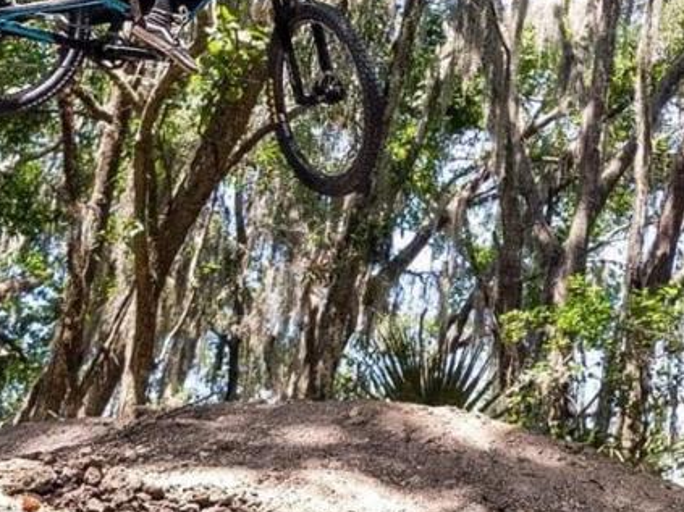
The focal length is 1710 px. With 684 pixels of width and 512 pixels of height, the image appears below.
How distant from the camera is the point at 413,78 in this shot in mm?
15386

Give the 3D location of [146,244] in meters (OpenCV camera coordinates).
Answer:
(-0.77, -0.05, 6.96)

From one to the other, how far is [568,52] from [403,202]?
2.43 meters

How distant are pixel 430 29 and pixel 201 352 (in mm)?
3970

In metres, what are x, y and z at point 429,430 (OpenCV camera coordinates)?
(0.32, 0.63, 6.16)

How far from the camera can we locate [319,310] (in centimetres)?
1421

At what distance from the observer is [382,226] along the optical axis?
48.4ft

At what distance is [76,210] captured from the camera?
8.54 metres

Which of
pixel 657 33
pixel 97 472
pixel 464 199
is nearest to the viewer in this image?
pixel 97 472

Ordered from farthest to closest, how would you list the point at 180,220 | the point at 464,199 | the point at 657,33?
the point at 464,199 → the point at 657,33 → the point at 180,220

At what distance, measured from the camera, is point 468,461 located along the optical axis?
589cm

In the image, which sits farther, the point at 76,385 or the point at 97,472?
the point at 76,385

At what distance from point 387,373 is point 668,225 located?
5016 millimetres

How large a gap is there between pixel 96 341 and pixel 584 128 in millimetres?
4315

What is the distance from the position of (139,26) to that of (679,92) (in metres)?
10.2

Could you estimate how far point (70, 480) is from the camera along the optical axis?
5.96 meters

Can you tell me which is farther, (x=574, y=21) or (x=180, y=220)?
(x=574, y=21)

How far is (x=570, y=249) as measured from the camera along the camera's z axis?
42.0 feet

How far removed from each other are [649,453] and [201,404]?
3.30 m

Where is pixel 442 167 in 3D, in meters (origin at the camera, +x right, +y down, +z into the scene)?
(1.02, -0.90, 17.27)

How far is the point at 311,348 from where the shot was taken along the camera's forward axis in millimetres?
13888

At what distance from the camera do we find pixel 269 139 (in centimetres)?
1520
